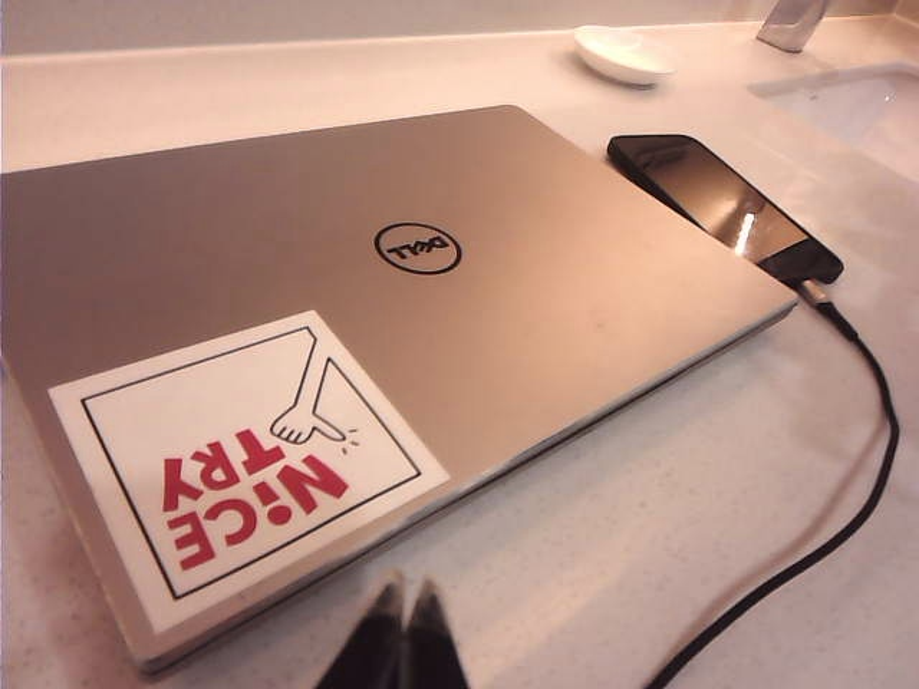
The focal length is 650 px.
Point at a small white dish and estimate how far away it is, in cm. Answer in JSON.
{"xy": [626, 55], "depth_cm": 61.5}
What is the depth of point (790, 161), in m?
0.53
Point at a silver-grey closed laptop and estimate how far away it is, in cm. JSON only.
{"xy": [359, 329], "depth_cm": 25.1}
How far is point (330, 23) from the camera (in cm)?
50.1
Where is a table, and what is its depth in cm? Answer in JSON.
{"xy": [602, 546], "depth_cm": 22.7}
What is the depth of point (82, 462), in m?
0.19
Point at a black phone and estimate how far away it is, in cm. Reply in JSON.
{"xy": [725, 207], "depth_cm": 41.7}
